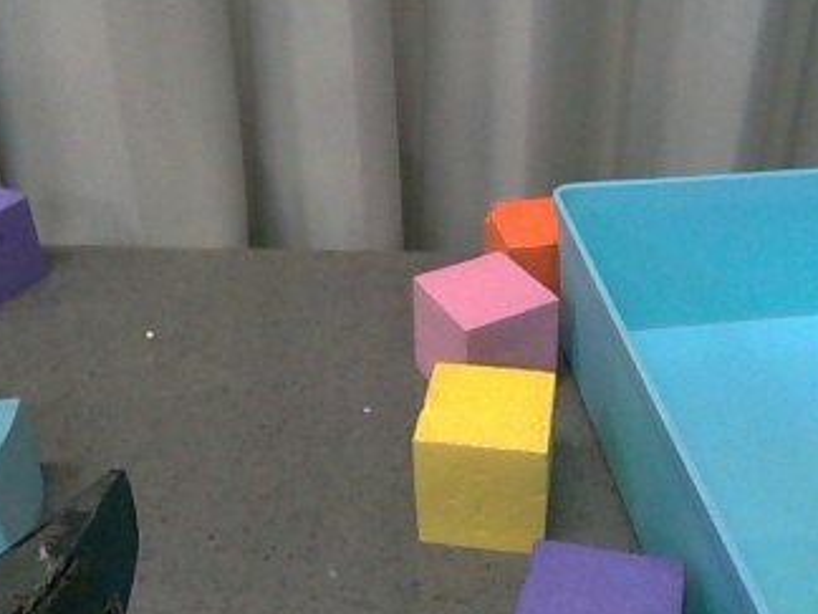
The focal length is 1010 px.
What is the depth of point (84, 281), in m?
0.685
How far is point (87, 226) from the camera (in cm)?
73.1
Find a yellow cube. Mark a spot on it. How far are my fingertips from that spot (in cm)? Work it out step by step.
Where the fingertips would meet: pixel (524, 498), depth ~ 10.0 cm
Yellow cube: pixel (480, 448), depth ~ 43.9 cm
Ahead = object depth - fingertip depth = 43.9 - 10.0 = 33.9 cm
Right of the fingertips ~ 0.8 cm
Down from the fingertips ~ 5.4 cm
Total distance = sqrt(ahead**2 + right**2 + down**2) = sqrt(33.9**2 + 0.8**2 + 5.4**2) = 34.3 cm
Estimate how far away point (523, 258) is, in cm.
59.7
